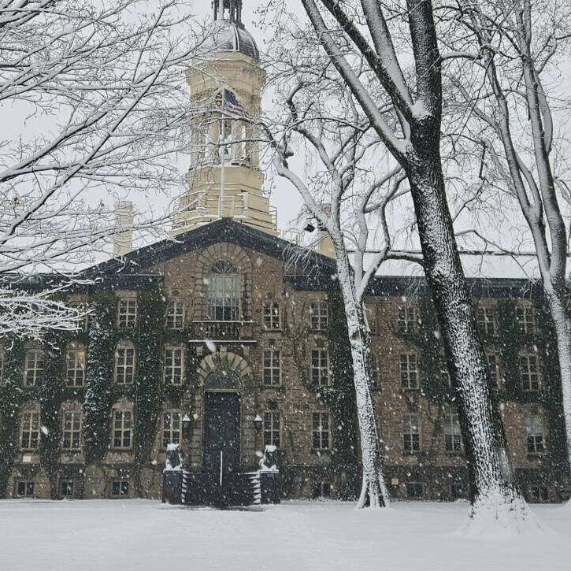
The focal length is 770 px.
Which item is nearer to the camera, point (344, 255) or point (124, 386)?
point (344, 255)

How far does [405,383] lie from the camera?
103 ft

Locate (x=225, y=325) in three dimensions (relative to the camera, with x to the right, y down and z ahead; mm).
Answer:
(-2374, 1531, 30787)

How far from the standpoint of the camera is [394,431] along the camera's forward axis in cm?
3100

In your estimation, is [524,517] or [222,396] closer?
[524,517]

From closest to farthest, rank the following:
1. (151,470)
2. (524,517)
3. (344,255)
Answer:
(524,517), (344,255), (151,470)

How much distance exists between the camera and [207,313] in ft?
102

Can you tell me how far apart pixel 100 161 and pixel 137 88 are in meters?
0.73

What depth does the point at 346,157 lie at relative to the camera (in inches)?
793

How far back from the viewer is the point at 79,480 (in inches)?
1166

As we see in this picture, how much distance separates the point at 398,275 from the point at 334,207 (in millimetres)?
11834

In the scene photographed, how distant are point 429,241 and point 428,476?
69.4 feet

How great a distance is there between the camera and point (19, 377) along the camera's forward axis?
99.7ft

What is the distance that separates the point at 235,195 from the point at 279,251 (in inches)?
162

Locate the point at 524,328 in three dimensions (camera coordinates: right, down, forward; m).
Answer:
(9.60, 1.67, 32.07)

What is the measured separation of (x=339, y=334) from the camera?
3129 centimetres

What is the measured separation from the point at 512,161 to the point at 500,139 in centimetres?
64

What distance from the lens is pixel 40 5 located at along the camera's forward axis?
6.35m

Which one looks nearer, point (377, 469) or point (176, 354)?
point (377, 469)

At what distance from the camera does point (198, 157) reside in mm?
8383

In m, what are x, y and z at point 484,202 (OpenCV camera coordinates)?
(4.94, -2.10, 19.33)

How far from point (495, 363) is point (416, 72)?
22.7m

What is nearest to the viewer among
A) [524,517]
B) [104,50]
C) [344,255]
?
[104,50]
